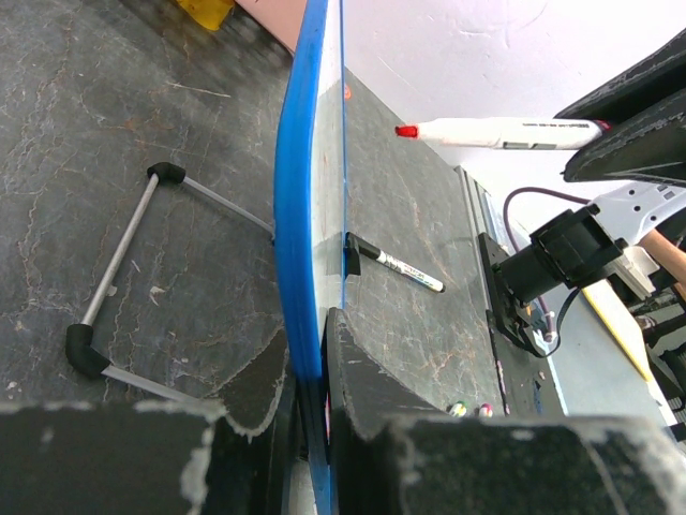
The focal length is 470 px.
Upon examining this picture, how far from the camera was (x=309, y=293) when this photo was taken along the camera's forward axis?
0.080 m

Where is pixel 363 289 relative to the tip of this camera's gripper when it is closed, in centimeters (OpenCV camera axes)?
(2.7, 0.8, 24.6)

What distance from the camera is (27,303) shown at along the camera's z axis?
196mm

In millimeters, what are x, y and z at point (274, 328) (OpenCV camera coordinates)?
(-44, 45, 295)

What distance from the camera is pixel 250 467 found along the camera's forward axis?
0.140ft

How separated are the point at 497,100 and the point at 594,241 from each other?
351 mm

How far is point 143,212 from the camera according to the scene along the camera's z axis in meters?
0.270

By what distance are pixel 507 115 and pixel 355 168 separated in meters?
0.403

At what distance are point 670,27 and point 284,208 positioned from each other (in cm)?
85.6

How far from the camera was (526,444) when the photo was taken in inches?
1.33

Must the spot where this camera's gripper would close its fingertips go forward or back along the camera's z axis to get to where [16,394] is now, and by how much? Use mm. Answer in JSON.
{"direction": "forward", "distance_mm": 26}

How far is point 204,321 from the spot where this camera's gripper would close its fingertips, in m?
0.131

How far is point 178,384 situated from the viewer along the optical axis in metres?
0.225

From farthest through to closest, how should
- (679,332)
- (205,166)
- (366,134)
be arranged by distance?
(679,332) > (366,134) > (205,166)

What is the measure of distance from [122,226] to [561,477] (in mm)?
264

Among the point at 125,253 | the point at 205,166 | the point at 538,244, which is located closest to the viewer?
the point at 125,253

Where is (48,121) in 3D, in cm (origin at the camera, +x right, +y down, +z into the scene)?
(-17.1, -7.9, 26.0)

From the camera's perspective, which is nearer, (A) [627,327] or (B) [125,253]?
(B) [125,253]

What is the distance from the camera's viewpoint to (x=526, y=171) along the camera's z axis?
86.2cm

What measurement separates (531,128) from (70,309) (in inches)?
8.10

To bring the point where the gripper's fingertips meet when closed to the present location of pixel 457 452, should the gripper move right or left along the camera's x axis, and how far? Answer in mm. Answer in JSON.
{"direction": "right", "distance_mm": 17}

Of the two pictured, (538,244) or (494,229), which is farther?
(494,229)

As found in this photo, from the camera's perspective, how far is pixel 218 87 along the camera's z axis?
0.416 m

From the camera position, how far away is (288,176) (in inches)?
2.97

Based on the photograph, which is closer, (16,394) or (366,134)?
(16,394)

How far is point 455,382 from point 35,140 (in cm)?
36.0

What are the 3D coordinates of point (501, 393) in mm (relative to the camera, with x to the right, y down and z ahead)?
(154, 133, 461)
